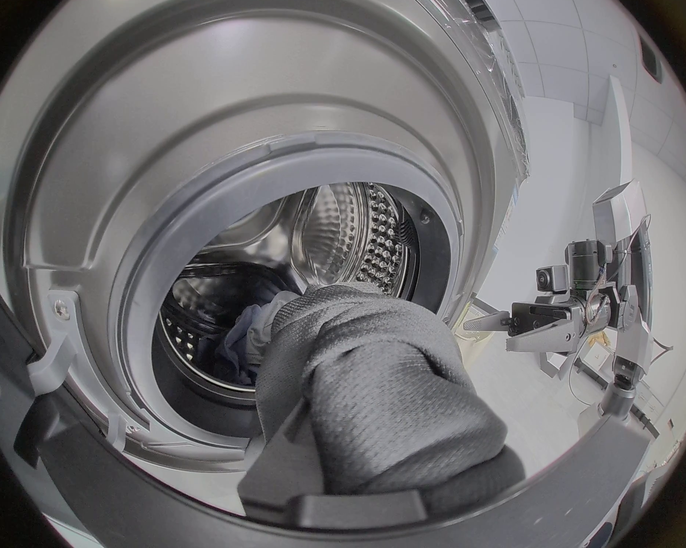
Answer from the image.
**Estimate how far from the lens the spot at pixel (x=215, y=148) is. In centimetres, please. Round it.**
I'd say 5 centimetres.

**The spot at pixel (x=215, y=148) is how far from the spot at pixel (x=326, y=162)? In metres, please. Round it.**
Estimated: 0.04 metres.

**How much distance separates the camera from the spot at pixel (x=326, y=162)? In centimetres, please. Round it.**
The spot at pixel (x=326, y=162) sits about 7 centimetres away.

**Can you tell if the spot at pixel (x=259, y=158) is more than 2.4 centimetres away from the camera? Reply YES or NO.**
YES

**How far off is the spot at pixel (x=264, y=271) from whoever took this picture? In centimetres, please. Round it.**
Around 39 centimetres.

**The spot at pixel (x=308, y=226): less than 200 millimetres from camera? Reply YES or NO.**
NO

